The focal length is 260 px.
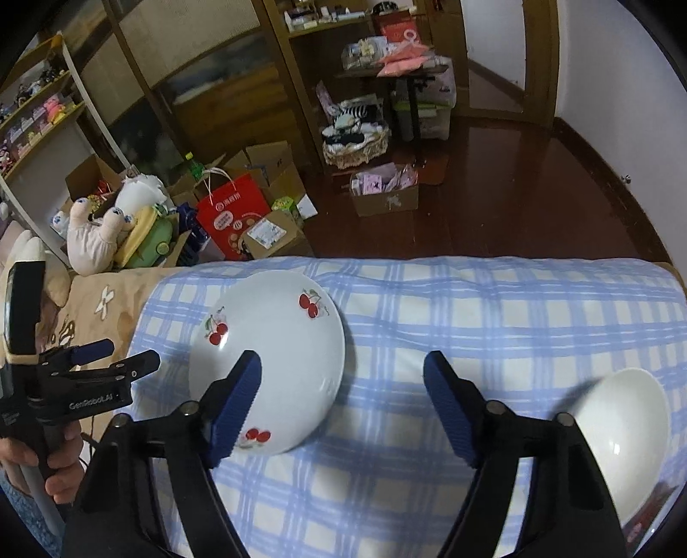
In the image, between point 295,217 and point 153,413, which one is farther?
point 295,217

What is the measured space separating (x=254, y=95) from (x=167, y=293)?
1.013 metres

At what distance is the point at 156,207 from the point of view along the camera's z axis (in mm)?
639

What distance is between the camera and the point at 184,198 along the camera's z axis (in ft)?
2.744

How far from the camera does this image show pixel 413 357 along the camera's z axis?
213mm

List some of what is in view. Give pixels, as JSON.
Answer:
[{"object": "plain white bowl", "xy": [623, 429]}]

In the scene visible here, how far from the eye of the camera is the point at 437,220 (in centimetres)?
87.2

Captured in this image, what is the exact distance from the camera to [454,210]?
0.884 meters

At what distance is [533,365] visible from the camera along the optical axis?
0.593 feet

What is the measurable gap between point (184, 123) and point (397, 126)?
1.091m

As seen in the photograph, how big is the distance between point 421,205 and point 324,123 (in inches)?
21.90

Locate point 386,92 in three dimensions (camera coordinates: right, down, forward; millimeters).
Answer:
(213, -931, 1027)

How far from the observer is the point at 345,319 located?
24.6 cm

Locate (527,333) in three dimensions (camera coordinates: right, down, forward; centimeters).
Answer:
(16.7, 4.4, 19.5)

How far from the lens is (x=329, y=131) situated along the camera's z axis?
962 millimetres

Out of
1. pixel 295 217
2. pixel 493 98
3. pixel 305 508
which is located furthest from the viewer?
pixel 493 98

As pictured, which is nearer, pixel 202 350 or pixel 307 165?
pixel 202 350

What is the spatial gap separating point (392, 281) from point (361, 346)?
0.077 meters
